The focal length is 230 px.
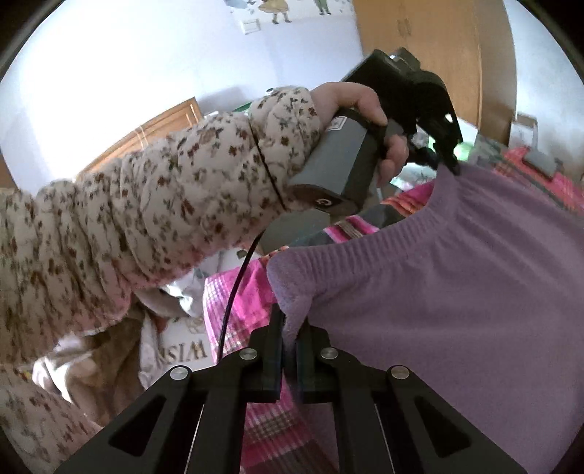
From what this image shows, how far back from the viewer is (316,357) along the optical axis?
78mm

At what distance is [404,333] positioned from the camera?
0.14 m

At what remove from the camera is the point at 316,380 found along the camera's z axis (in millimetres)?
69

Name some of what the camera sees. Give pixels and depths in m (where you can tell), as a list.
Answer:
- floral sleeve (164, 204)
- purple garment (456, 277): 0.152 m

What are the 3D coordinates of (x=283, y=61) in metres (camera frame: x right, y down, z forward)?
(-0.045, -1.054, 0.927)

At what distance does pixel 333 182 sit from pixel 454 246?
0.458 ft

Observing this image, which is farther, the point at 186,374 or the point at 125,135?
the point at 125,135

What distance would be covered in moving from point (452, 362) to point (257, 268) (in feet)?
0.63

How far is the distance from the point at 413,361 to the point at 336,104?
7.51 inches

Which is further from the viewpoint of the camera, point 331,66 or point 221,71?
point 331,66

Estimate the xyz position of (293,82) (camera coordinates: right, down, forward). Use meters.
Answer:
(0.012, -0.971, 1.032)

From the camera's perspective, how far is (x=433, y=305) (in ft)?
0.47

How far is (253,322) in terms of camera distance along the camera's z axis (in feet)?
0.59

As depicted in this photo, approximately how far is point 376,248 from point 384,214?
86 mm

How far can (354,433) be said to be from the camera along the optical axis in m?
0.04

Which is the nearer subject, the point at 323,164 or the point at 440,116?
the point at 323,164

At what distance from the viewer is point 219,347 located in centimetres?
16.9

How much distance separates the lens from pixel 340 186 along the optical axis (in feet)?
0.41
